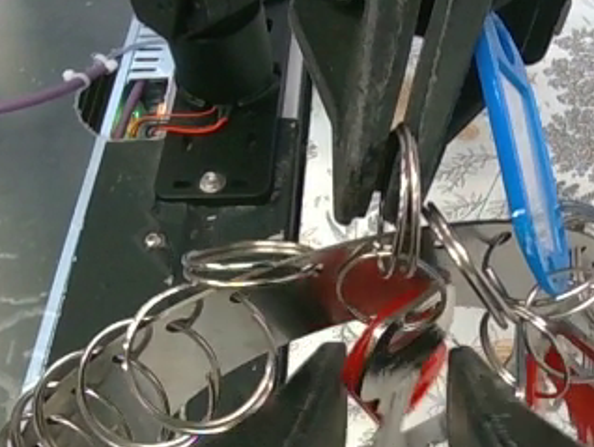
Operator: Give the range difference of the spot at pixel [107, 223] relative to the spot at pixel [439, 60]. [metres]
Robot: ~0.344m
Operator: Ranking the spot at pixel [542, 34] and the spot at pixel [88, 154] by distance from the camera, which comes out farther?
Robot: The spot at pixel [88, 154]
Operator: what is distance of the spot at pixel [127, 245] to the camera
[metres]
Robot: ~0.441m
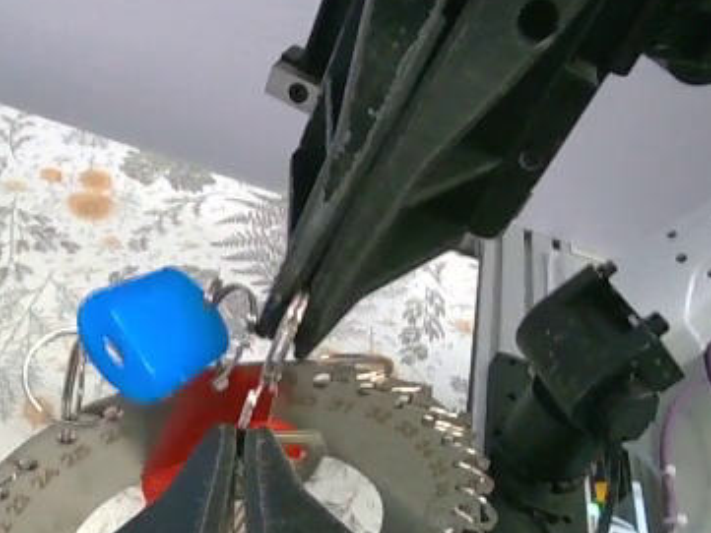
Operator: Ranking the spot at pixel [178, 187] and the spot at pixel [394, 463] by distance from the camera, which comes out farther?
Robot: The spot at pixel [178, 187]
Operator: what is distance of the spot at pixel [77, 189] to the camera
[metres]
Robot: ~0.663m
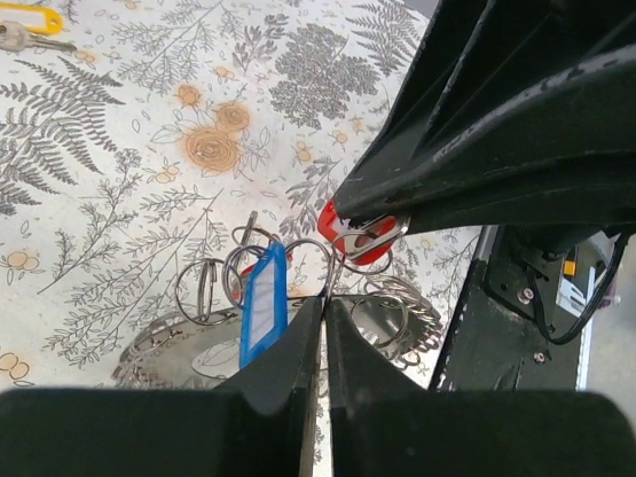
Operator: Ranking the spot at pixel [596, 130] and the spot at pixel [586, 276] by distance from the camera, which comes out farther?
Robot: The spot at pixel [586, 276]
Operator: what is distance of the spot at pixel [635, 259] to the camera
[metres]
Robot: ~0.482m
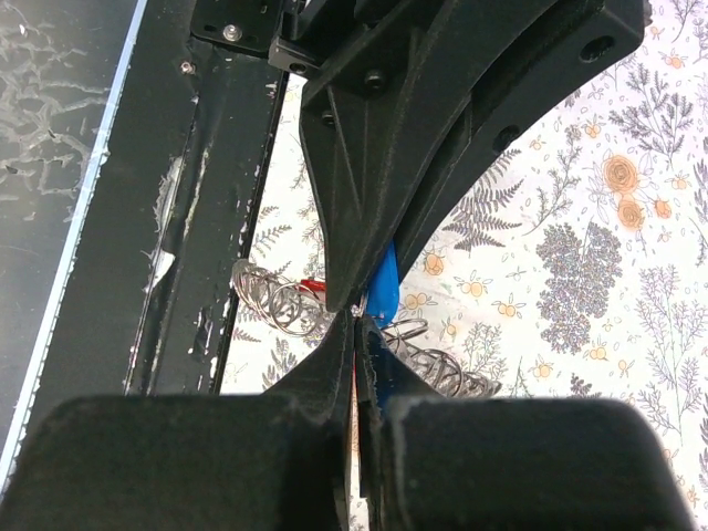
Operator: Ranking the spot at pixel [177, 136] and the spot at pixel [335, 145] by distance from the camera, which comes out farther?
Robot: The spot at pixel [177, 136]
Operator: what is distance of the spot at pixel [97, 136] to the camera
[metres]
Robot: ~0.340m
